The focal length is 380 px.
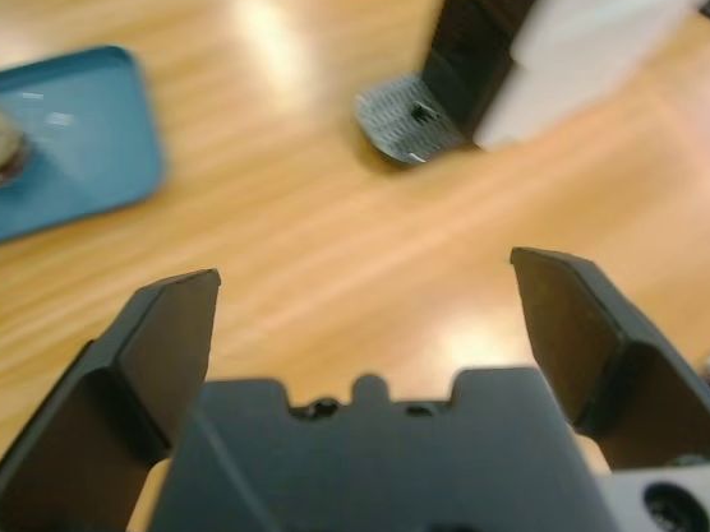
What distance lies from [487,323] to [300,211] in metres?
0.187

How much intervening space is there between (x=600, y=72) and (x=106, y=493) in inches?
17.25

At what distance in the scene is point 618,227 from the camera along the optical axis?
1.181 feet

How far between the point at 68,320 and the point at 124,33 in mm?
284

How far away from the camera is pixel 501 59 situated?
277 mm

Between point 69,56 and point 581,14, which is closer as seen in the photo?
point 581,14

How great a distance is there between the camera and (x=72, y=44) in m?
0.376

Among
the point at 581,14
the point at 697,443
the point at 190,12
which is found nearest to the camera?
the point at 697,443

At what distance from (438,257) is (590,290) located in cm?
25.1

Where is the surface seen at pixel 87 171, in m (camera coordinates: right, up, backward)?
(-0.225, 0.079, -0.327)

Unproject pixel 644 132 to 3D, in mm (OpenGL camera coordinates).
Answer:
(303, 140, -405)

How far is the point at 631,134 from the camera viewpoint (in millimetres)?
402

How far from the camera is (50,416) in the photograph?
6.1cm

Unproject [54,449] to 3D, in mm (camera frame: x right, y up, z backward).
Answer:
(-50, -30, -60)

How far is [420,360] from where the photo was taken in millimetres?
299

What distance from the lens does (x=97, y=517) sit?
0.066 metres

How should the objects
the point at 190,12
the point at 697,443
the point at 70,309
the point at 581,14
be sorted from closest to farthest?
the point at 697,443 → the point at 581,14 → the point at 70,309 → the point at 190,12

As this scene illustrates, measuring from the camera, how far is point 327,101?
1.246 feet

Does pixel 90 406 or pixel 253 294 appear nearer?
pixel 90 406

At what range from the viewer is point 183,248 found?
1.030ft

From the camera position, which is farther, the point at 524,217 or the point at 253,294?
the point at 524,217

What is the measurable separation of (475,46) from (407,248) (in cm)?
15.6

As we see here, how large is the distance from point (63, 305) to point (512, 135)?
41.3 cm
